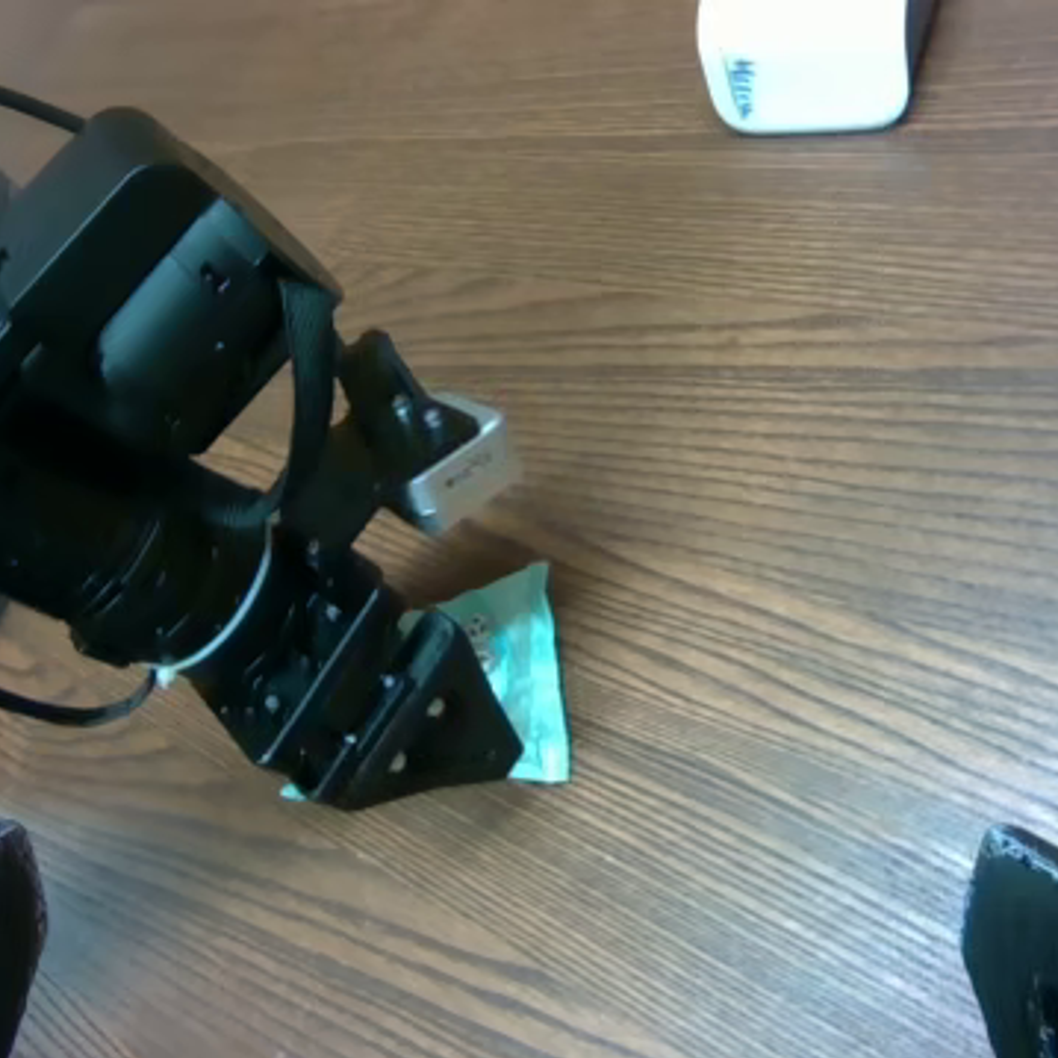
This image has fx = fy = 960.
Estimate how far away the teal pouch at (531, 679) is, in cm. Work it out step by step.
Actual span ≈ 8.3 cm
Edge pixels: (492, 585), (568, 764)
Apparent span = √((568 - 492)² + (764 - 585)²) = 194 px
Depth = focal length · actual span / apparent span = 960 · 8.3 / 194 = 41.1 cm
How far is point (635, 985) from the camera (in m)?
0.329
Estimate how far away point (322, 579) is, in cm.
29.6
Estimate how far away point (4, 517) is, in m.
0.236
